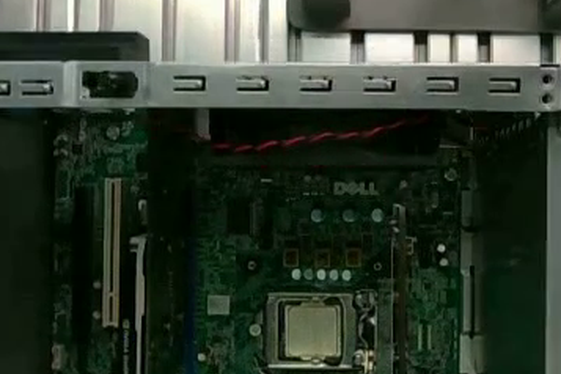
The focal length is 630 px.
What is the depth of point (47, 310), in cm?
36.4
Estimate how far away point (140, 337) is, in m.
0.30
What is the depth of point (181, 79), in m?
0.22
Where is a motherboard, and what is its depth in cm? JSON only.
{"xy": [227, 286], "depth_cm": 37.1}
